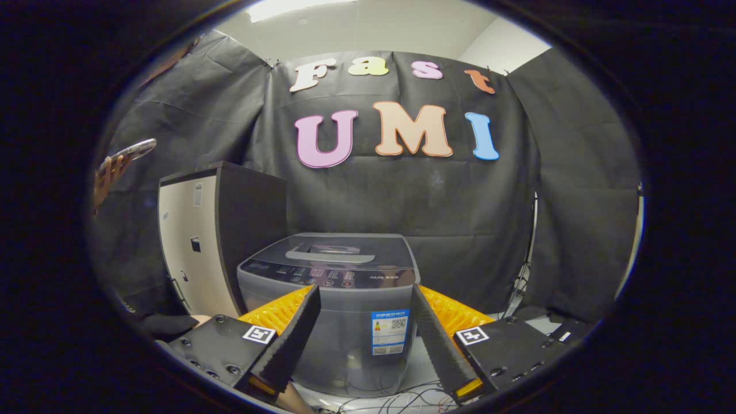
Depth comparison between point (493, 157) and point (237, 261): which is farther? Answer in a sentence.
It's point (493, 157).
Less than 500 millimetres from the camera: is that where point (396, 211) is? Return a boolean.
False
So how far away from us is point (355, 161) in this picture? Answer in a sentence.
I'd estimate 735 millimetres.
Who is nearer to the camera, point (375, 80) or point (367, 353)? Tell me briefly.
Looks like point (367, 353).
